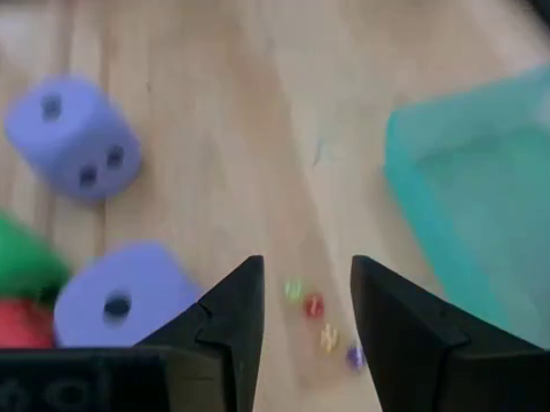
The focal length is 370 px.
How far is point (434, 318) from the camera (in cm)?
6.7
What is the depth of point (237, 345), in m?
0.065
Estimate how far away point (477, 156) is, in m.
0.342
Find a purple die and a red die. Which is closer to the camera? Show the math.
Purple die: at (69, 133), depth ≈ 28.2 cm
Red die: at (6, 324), depth ≈ 21.7 cm
Depths: 21.7 < 28.2
Answer: red die
